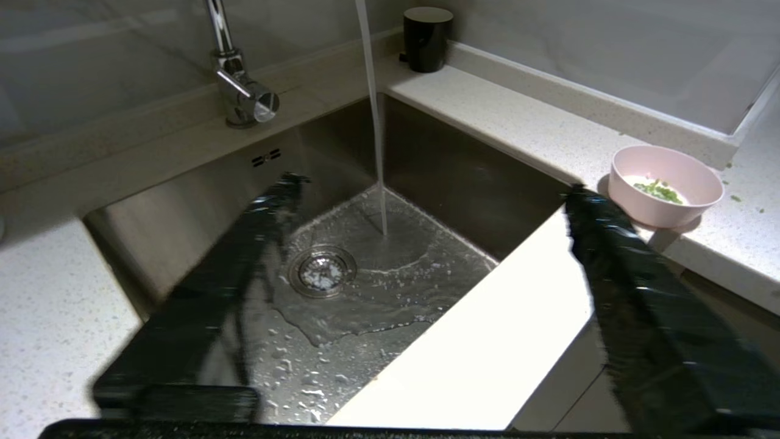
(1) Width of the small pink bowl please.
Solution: 4.8 in.
